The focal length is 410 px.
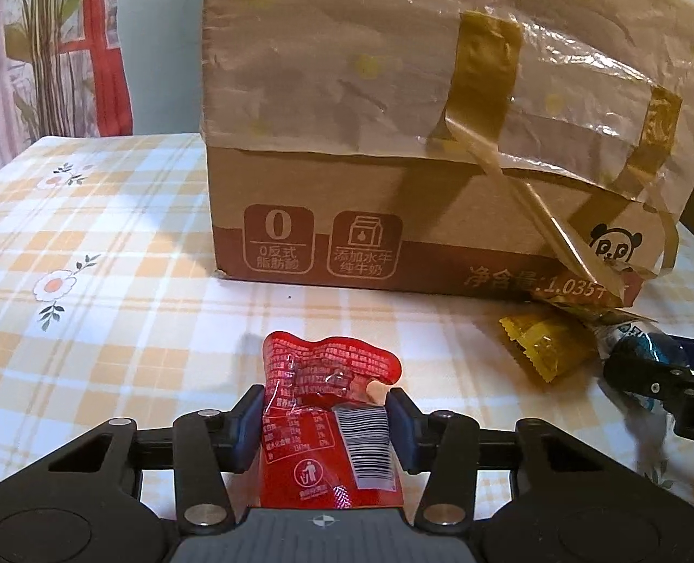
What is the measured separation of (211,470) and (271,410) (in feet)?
0.21

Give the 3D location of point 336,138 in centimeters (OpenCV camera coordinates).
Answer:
(-0.4, -6.1, 16.5)

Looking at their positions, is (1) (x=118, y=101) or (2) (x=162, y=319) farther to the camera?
(1) (x=118, y=101)

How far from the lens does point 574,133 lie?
16.0cm

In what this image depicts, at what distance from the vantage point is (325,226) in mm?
195

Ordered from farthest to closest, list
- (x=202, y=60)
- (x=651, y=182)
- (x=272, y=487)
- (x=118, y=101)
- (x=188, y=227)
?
(x=118, y=101)
(x=188, y=227)
(x=651, y=182)
(x=202, y=60)
(x=272, y=487)

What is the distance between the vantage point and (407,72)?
0.478 ft

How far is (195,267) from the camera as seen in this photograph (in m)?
0.23

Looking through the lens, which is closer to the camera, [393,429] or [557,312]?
[393,429]

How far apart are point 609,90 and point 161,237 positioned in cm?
27.2

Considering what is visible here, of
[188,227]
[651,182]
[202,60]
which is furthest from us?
[188,227]

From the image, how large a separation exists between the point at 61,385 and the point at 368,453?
14.3 cm

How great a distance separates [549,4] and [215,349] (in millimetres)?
215

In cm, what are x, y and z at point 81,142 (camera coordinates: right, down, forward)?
(-30.7, -16.8, 37.8)

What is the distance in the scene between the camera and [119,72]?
572 mm

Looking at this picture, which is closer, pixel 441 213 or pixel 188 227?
pixel 441 213

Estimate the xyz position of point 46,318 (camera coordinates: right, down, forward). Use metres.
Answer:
(-0.165, 0.019, 0.178)

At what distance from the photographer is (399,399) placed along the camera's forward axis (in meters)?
0.13

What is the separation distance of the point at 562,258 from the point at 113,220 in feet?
0.91

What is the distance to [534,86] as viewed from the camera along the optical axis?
147 millimetres

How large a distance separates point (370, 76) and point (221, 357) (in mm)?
140

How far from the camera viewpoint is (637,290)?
23.2 cm

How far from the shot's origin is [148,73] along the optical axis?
33.87 inches
